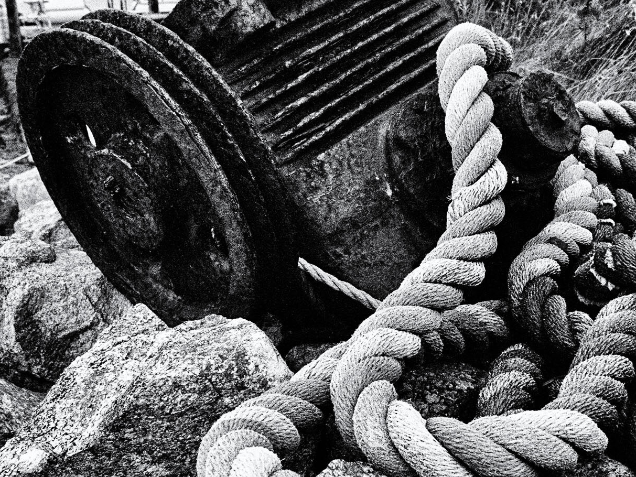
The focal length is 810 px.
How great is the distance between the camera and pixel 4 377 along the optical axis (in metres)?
2.85

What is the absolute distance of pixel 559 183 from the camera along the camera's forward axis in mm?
2060

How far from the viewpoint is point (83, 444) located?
1726mm

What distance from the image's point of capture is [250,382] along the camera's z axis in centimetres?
178

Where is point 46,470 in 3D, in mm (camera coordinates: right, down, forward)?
(-565, 490, 1731)

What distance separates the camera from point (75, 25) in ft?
7.36

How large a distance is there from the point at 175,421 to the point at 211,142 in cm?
69

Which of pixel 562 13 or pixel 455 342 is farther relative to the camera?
pixel 562 13

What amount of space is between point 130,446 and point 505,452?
83 centimetres

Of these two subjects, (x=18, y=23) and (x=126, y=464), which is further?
(x=18, y=23)

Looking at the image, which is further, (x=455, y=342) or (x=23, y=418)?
(x=23, y=418)

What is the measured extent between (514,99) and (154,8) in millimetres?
20171

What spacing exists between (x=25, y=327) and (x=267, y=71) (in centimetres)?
138

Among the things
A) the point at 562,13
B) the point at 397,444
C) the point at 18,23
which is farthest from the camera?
the point at 18,23

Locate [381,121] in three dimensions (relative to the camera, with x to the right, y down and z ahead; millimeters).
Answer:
(167, -301, 2100)

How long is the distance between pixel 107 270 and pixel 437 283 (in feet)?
4.16

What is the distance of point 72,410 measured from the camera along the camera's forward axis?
1864 millimetres

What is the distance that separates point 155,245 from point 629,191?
133cm

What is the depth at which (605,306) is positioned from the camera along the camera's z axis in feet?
5.52

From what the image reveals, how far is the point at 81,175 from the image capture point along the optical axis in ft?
8.18

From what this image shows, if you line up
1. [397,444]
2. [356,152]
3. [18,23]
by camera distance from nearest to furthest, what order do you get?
1. [397,444]
2. [356,152]
3. [18,23]

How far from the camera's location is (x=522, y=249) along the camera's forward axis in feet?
6.39

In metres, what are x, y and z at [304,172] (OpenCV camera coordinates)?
(-0.03, -0.16, 2.02)
